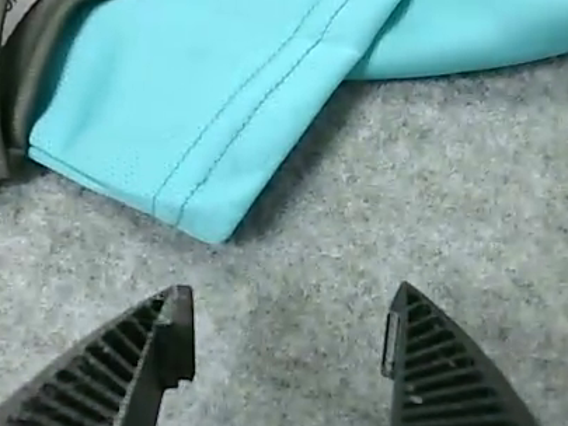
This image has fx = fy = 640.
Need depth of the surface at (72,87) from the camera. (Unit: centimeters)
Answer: 15.9
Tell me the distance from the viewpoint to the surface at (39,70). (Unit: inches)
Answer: 6.2
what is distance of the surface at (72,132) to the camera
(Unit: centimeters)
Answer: 15.6
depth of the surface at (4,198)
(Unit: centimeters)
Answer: 16.1
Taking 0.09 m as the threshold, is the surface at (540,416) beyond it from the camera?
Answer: Yes
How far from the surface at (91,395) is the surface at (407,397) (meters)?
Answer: 0.048
